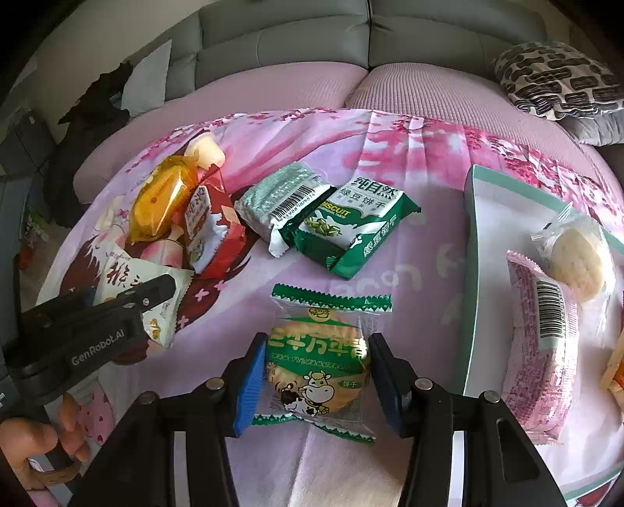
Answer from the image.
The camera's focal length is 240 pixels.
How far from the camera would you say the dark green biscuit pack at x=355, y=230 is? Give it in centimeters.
Around 13 cm
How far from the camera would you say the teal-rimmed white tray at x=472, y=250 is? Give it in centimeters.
Around 12 cm
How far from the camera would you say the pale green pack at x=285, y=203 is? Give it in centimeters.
Around 16 cm
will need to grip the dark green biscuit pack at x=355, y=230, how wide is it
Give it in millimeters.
Around 47 mm
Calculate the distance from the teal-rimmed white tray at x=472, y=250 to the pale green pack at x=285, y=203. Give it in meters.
Around 0.12 m
